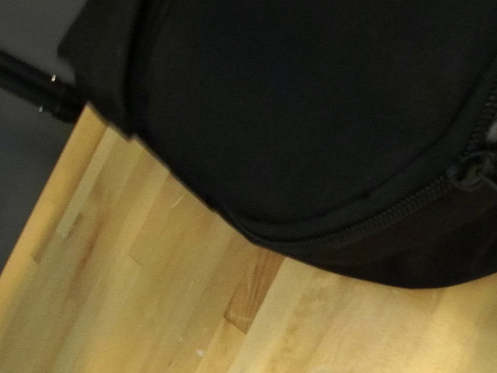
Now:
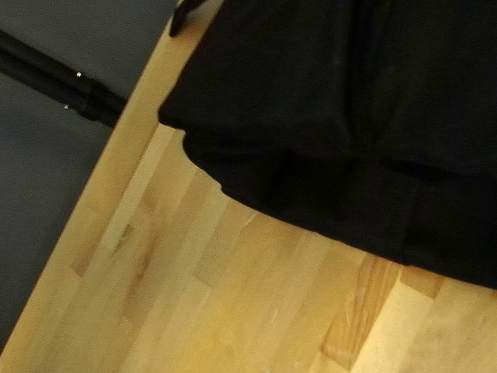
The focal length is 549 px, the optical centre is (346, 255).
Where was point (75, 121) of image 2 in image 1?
[48, 123]
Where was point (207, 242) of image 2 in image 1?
[141, 225]
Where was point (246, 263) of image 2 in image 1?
[171, 241]
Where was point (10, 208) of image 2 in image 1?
out of view
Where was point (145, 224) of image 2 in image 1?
[93, 212]
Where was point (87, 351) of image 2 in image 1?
[38, 331]
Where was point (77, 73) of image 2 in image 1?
[52, 77]
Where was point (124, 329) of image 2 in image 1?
[69, 309]
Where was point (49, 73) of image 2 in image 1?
[24, 78]
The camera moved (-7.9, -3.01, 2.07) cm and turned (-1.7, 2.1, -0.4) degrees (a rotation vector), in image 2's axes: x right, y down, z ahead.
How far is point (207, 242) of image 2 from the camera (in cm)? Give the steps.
Match in image 1: (141, 225)
Lens distortion: small
Corrected for the turn = (141, 225) rotated by (1.7, -2.1, 0.4) degrees = (118, 207)
Shift in x = 118 - 207 = -89 px
Pixels from centre = 118 - 346 = -228 px
Depth = (focal length * move right - pixels from centre * move ahead) / shift = (549 * (-7.9) - (-228) * 2.07) / (-89) = (-4337.1 - (-471.96)) / (-89) = -3865.14 / (-89) = 43.4 cm
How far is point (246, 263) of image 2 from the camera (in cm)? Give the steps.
Match in image 1: (171, 241)
Lens distortion: small
Corrected for the turn = (171, 241) rotated by (1.7, -2.1, 0.4) degrees = (148, 223)
Shift in x = 148 - 246 = -98 px
Pixels from centre = 148 - 346 = -198 px
Depth = (focal length * move right - pixels from centre * move ahead) / shift = (549 * (-7.9) - (-198) * 2.07) / (-98) = (-4337.1 - (-409.86)) / (-98) = -3927.24 / (-98) = 40.1 cm
